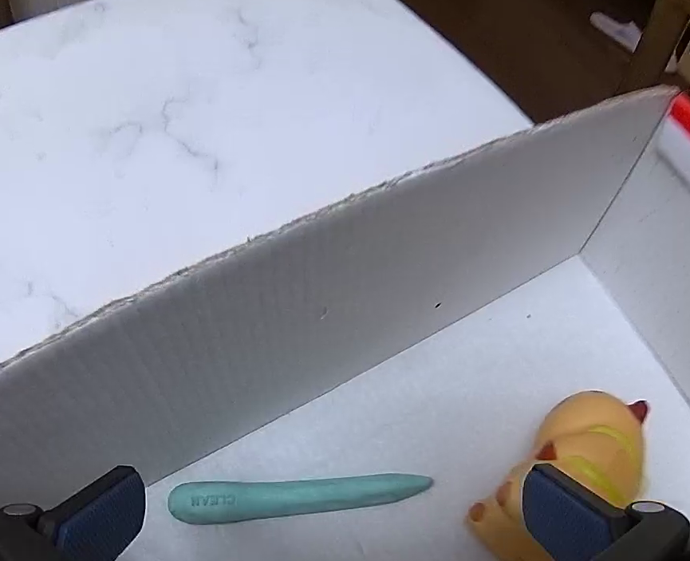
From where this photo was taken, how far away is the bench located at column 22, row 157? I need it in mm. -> About 285 millimetres from the camera.
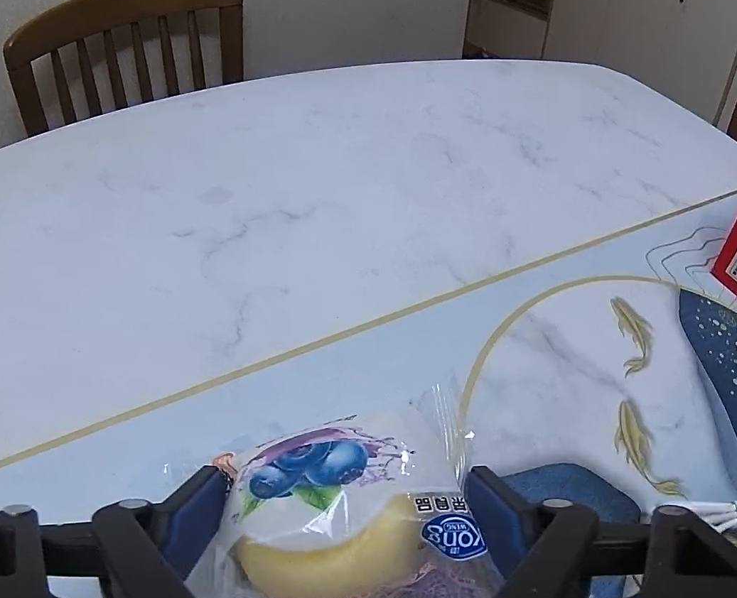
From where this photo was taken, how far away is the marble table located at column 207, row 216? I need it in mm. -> About 282 millimetres from the camera.
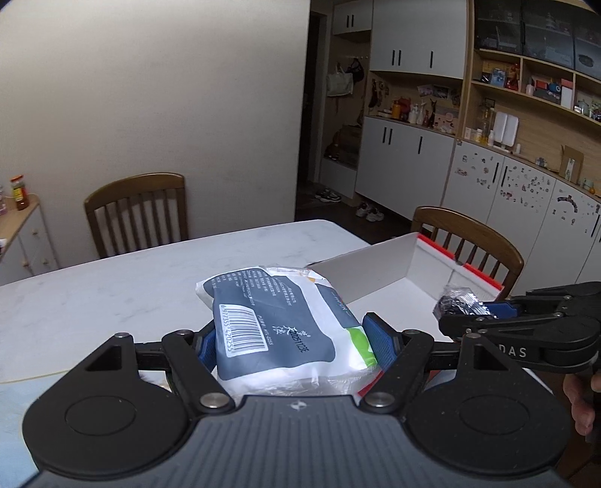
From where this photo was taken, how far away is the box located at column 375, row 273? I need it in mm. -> About 481 millimetres from the camera.
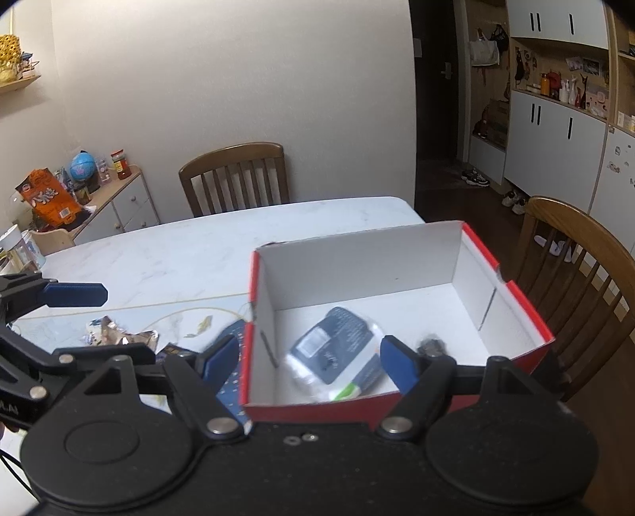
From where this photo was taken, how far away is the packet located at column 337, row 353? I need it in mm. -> About 292 millimetres from the camera.
